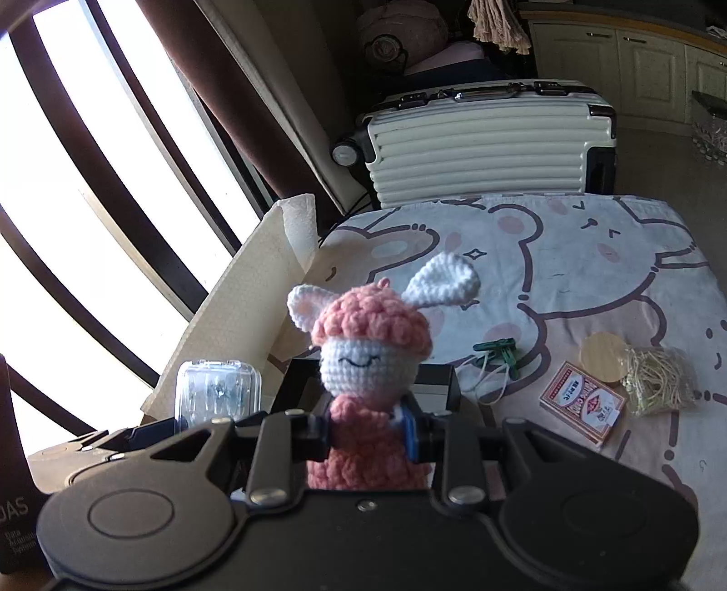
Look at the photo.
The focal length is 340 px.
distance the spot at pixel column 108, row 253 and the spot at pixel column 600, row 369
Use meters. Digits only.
0.642
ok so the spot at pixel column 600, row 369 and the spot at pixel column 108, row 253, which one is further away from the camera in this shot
spot at pixel column 108, row 253
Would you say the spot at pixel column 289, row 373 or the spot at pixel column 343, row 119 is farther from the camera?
spot at pixel column 343, row 119
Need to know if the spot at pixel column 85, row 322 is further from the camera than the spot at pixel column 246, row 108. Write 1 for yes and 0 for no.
0
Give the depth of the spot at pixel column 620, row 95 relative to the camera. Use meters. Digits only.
0.806
